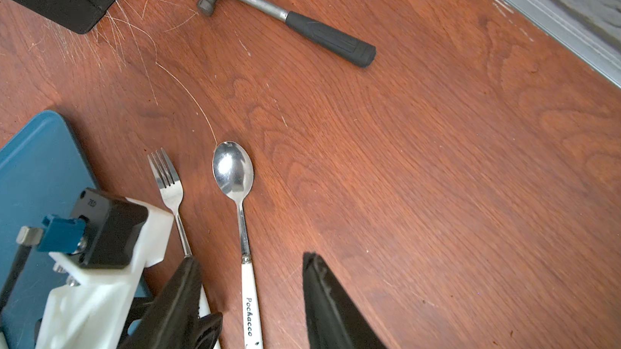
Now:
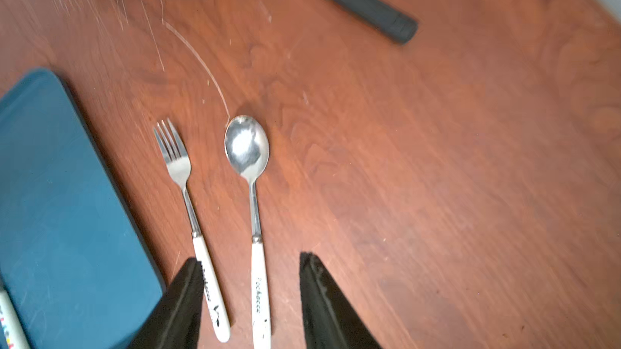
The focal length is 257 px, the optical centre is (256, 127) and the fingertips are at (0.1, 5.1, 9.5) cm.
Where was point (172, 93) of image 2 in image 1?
[165, 125]
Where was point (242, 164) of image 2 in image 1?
[229, 187]
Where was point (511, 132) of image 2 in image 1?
[471, 138]
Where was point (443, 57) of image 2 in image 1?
[401, 76]
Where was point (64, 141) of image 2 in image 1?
[64, 176]
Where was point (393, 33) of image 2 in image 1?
[354, 59]
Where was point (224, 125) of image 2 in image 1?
[212, 151]
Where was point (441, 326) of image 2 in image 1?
[431, 337]
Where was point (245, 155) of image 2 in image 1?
[231, 178]
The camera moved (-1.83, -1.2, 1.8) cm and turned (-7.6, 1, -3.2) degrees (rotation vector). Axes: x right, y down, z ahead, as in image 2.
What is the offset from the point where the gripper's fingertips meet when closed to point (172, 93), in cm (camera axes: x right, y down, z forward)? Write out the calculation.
Match in image 1: (165, 125)
Lens distortion: small
Corrected for the turn = (165, 125) rotated by (7.6, -1, 3.2) degrees = (160, 85)
Disparity in x = 160 − 172 = -12 px
Pixels from centre = 160 − 256 = -96 px
Depth = (focal length × move right − pixels from centre × move ahead) / disparity = (257 × (-1.83) − (-96) × 1.8) / (-12) = (-470.31 − (-172.8)) / (-12) = -297.51 / (-12) = 24.8 cm
Right of the camera ≈ -8.1 cm
Down from the camera ≈ -3.0 cm
Offset = (right, down, depth) − fingertips = (-8.1, -3.0, 24.8) − (0.1, 5.1, 9.5) = (-8.2, -8.1, 15.3) cm
Between the fingers? no
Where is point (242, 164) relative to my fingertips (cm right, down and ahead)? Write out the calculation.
Match in image 1: (229, 187)
Lens distortion: small
Corrected for the turn = (229, 187) rotated by (7.6, -1, 3.2) degrees = (223, 150)
Disparity in x = 223 − 242 = -19 px
Pixels from centre = 223 − 256 = -33 px
Depth = (focal length × move right − pixels from centre × move ahead) / disparity = (257 × (-1.83) − (-33) × 1.8) / (-19) = (-470.31 − (-59.4)) / (-19) = -410.91 / (-19) = 21.6 cm
Right of the camera ≈ -1.2 cm
Down from the camera ≈ 2.9 cm
Offset = (right, down, depth) − fingertips = (-1.2, 2.9, 21.6) − (0.1, 5.1, 9.5) = (-1.3, -2.2, 12.1) cm
Between the fingers? no
